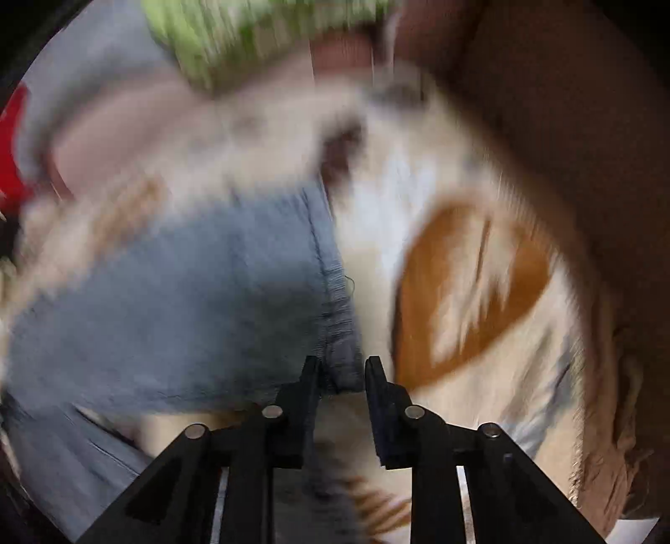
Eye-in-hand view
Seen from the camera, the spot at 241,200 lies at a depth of 21.3cm.
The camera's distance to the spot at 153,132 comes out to 30.9cm.
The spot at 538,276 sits 14.1cm from the camera.
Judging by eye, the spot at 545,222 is 17.8cm from the camera.
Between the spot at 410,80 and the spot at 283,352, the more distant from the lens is the spot at 410,80.
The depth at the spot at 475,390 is 14.0cm.
